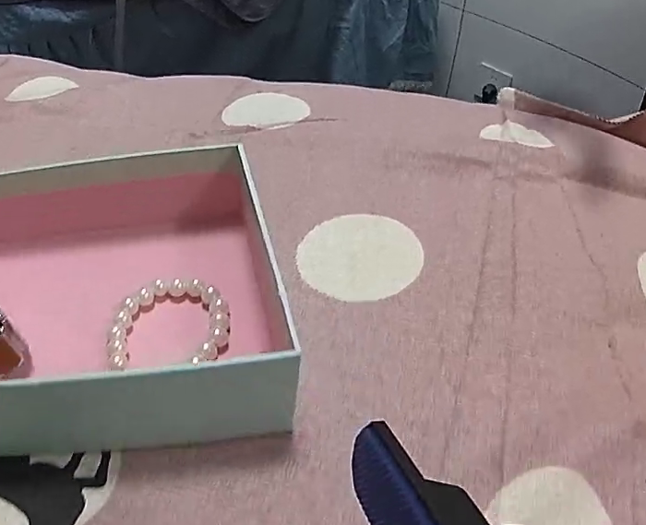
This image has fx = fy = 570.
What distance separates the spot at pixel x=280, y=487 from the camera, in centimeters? 20.0 cm.
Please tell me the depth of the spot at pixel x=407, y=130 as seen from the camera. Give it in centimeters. 41.0 cm.
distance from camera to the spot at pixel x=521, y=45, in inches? 48.2 in.
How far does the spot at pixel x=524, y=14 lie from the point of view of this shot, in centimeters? 118.1 cm.
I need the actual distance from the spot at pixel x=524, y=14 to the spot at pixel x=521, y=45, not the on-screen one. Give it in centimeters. 7.7 cm.
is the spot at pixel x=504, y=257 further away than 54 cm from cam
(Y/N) N.
